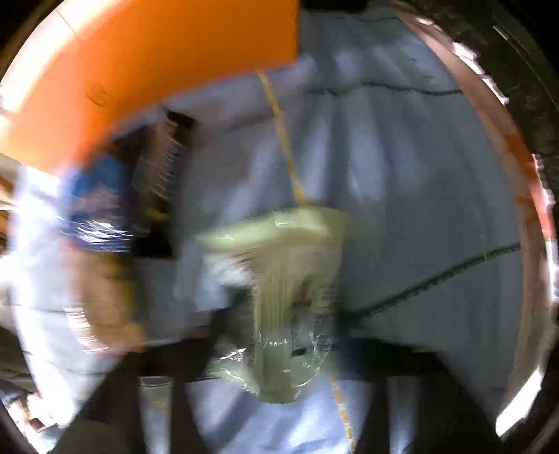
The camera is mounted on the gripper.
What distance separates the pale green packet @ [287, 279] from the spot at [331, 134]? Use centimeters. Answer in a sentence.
The distance from the pale green packet @ [287, 279] to the spot at [331, 134] is 10.0 cm.
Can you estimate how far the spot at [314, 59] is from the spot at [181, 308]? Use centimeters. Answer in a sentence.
Between the spot at [181, 308] and the spot at [314, 59], the distance is 22.3 cm.
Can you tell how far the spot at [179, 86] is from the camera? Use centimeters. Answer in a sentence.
The camera is separated from the spot at [179, 86] by 13.0 cm.
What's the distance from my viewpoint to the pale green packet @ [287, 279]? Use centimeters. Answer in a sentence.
In camera coordinates, the pale green packet @ [287, 279] has a depth of 10.0 cm.
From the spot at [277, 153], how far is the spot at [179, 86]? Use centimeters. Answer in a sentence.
The distance of the spot at [277, 153] from the spot at [179, 86] is about 10.8 cm.
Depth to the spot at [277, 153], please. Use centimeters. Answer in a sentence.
In this image, the depth of the spot at [277, 153] is roughly 13.0 cm.
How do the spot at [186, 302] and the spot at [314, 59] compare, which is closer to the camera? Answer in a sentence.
Looking at the spot at [186, 302] and the spot at [314, 59], what sits nearer the lens is the spot at [186, 302].
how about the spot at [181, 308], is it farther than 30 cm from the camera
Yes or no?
no
